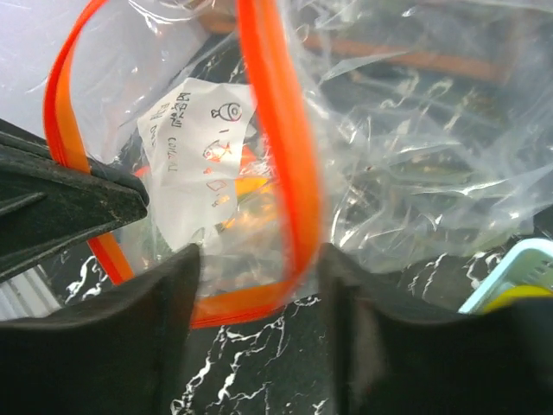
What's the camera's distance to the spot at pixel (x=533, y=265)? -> 25.7 centimeters
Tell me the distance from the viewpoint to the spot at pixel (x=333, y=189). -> 41.5 centimeters
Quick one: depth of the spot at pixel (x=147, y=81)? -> 61.6 centimeters
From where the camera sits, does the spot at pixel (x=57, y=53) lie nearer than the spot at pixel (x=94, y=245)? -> no
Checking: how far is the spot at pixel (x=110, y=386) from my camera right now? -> 6.5 centimeters
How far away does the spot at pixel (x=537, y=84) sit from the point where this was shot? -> 37.3 centimeters
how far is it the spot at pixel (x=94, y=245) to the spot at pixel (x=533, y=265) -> 29.7 centimeters
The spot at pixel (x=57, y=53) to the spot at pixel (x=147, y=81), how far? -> 14.9 centimeters
